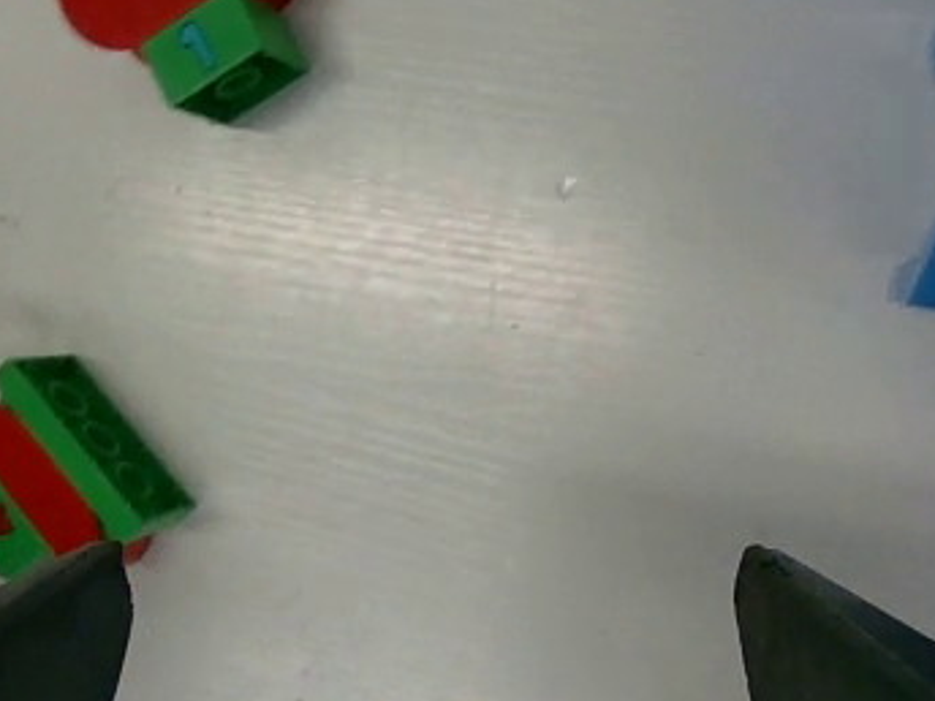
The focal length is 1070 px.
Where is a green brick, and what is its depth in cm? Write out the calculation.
Pixel: (232, 50)
Edge pixels: (165, 97), (281, 20)
Size in pixels = sqrt((281 - 165)^2 + (97 - 20)^2) = 139 px
Real size: about 3.8 cm
Depth = focal length * real size / size in pixels = 1070 * 3.8 / 139 = 29.3 cm
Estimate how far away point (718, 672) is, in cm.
29.6
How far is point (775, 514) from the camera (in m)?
0.287
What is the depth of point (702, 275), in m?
0.285
